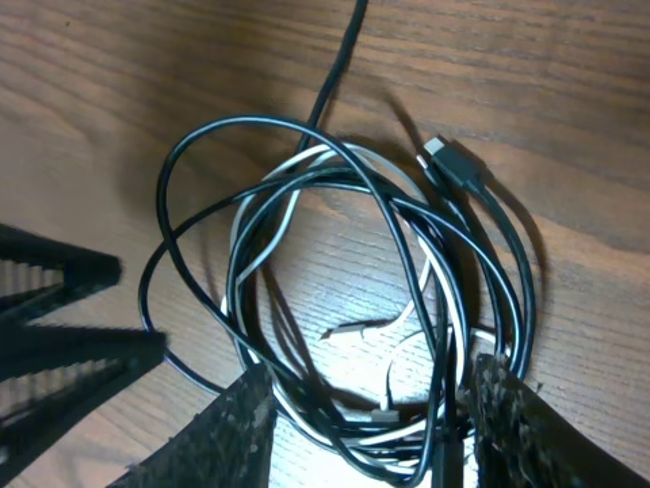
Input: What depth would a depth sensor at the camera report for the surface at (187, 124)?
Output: 26 cm.
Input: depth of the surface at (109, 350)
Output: 17 cm.
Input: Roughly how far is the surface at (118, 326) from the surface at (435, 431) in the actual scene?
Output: 21 cm.
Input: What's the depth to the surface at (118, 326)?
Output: 29 cm.
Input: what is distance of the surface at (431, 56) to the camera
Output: 20 cm.
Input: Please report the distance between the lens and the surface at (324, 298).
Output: 23 cm.
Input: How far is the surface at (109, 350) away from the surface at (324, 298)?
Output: 10 cm.
